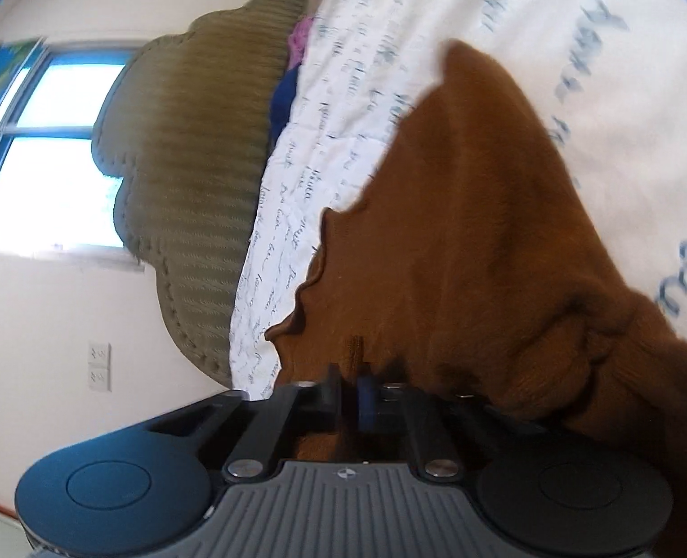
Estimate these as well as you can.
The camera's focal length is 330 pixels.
1. Quick one: the surface at x=237, y=337 nearer the lens than the surface at x=124, y=144? Return a boolean.
True
2. Distance between the surface at x=237, y=337 and the surface at x=131, y=149 please
Give it in millimeters.
They're about 956 mm apart.
3. So how far is the surface at x=162, y=385 from the surface at x=228, y=82? Give it in millimeters.
roughly 1285 mm
4. How far is the surface at x=162, y=385 from where the picture was taken? Give it in millimeters.
Roughly 1038 mm.
5. Report the point-to-point distance between the surface at x=83, y=198 and the surface at x=124, y=144. Give it in millimeters.
282 mm or so.
